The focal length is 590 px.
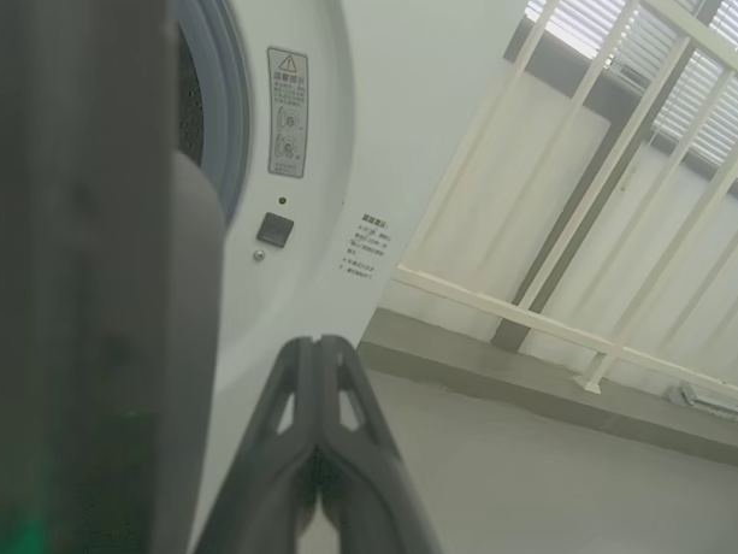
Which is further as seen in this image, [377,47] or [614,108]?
[614,108]

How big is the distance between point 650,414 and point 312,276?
1791mm

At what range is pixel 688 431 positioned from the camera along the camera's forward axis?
6.292 ft

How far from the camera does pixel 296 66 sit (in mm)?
387

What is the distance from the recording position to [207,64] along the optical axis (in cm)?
36.7

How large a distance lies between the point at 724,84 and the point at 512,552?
53.40 inches

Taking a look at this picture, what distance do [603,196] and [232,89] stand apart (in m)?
1.486

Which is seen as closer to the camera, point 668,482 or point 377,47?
point 377,47

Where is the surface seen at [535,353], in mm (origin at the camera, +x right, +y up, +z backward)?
(537, -251, -1936)

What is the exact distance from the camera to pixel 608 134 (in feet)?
5.293

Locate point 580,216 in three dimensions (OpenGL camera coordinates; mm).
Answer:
(581, 164, -1655)

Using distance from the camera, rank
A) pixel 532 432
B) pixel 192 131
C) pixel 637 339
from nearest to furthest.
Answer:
1. pixel 192 131
2. pixel 532 432
3. pixel 637 339

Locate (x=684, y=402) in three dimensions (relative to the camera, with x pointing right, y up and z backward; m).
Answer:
(1.119, -0.450, -2.132)

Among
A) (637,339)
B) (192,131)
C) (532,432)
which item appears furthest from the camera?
(637,339)

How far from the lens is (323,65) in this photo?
390 mm

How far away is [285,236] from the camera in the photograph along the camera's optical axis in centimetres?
43.2

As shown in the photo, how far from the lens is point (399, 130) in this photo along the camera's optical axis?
1.341ft

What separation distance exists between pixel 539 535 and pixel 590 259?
2.874 feet

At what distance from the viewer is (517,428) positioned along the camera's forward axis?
1547mm

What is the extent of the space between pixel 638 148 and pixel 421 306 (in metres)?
0.731

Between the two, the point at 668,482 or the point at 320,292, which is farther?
the point at 668,482

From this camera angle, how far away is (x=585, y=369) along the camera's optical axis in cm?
191.4
